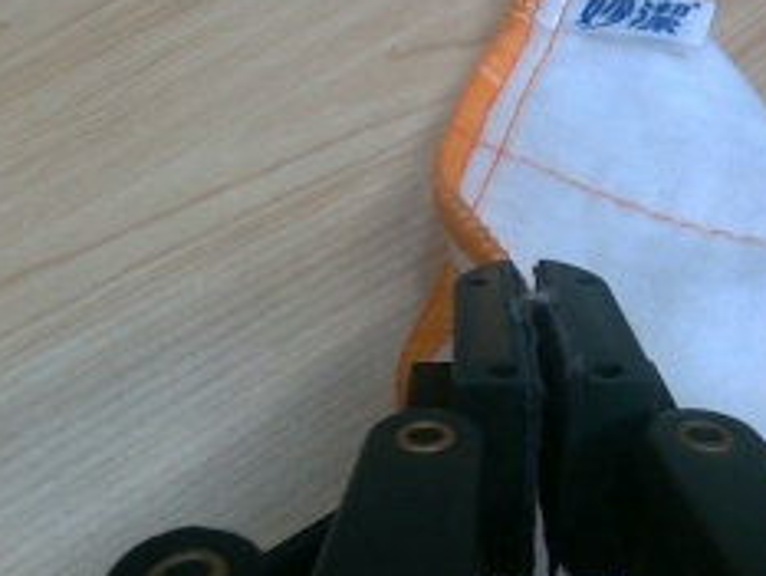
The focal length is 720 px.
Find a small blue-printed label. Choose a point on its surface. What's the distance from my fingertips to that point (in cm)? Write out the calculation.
Where the fingertips would meet: at (518, 347), depth ≈ 11.4 cm
Small blue-printed label: at (646, 14), depth ≈ 14.8 cm
Forward = object depth − fingertip depth = 14.8 − 11.4 = 3.4 cm
Right of the fingertips ≈ 3.0 cm
Down from the fingertips ≈ -6.7 cm
Distance = √(forward² + right² + down²) = √(3.4² + 3.0² + (-6.7)²) = 8.1 cm
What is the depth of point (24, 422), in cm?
12.6
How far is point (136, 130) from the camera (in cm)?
15.1
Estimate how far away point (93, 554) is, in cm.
11.8
